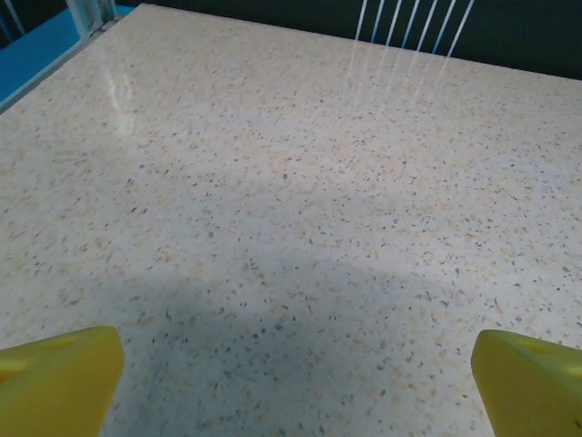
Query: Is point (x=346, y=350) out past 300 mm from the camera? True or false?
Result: False
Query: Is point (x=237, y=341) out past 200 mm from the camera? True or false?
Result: False
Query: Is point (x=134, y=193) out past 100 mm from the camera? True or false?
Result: True
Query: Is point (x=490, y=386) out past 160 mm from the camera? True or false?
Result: False
